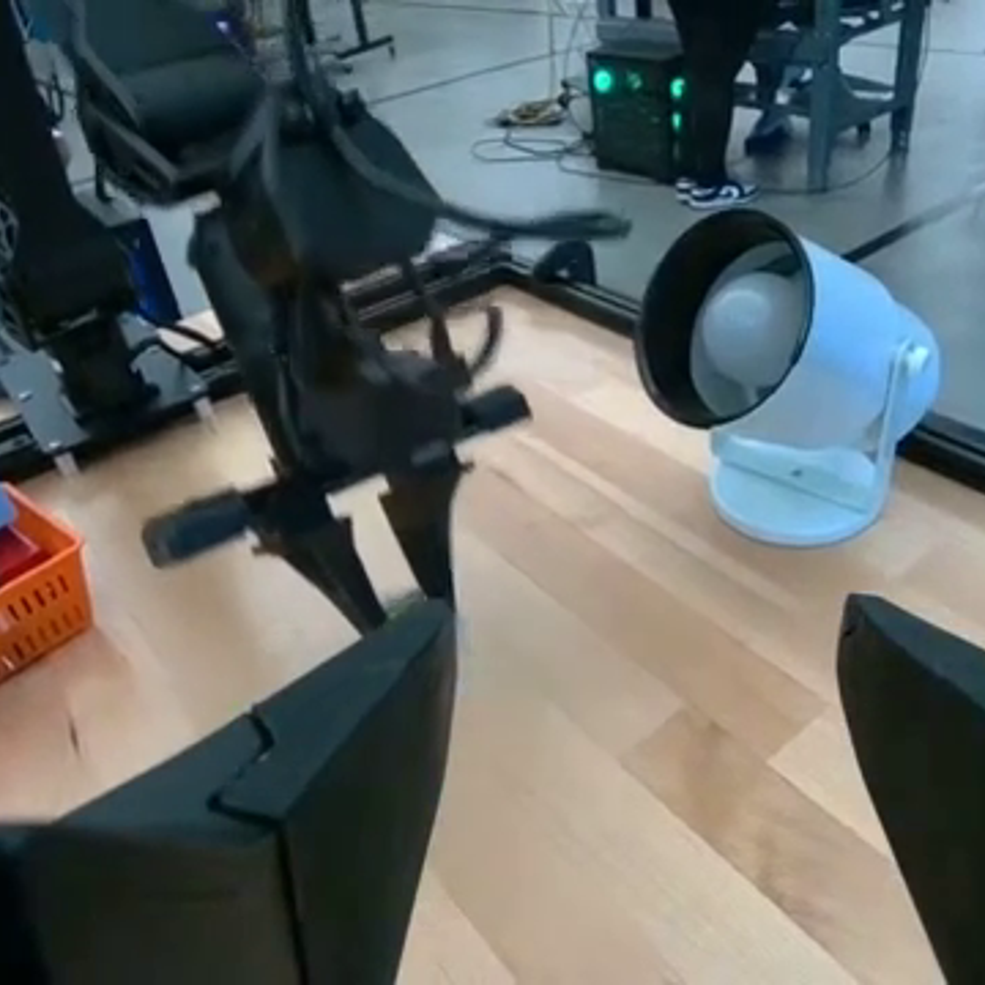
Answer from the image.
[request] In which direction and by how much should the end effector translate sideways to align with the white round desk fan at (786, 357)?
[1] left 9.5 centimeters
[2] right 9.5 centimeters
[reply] 2
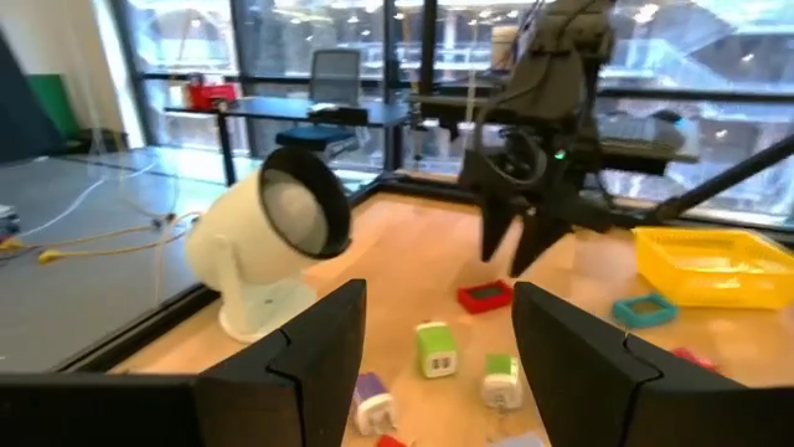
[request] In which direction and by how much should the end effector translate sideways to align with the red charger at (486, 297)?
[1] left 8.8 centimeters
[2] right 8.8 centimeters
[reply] 2
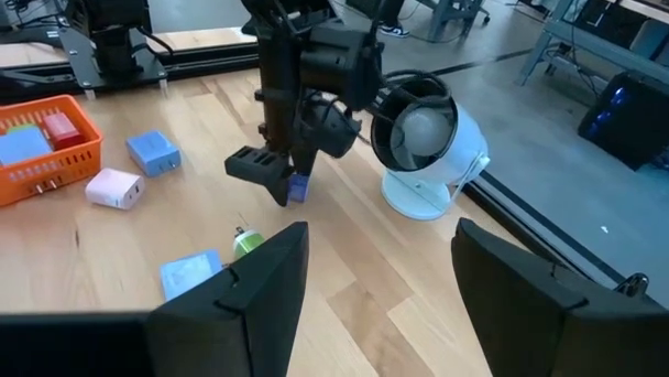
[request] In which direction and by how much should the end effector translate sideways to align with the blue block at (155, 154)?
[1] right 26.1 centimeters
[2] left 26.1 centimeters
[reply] 2
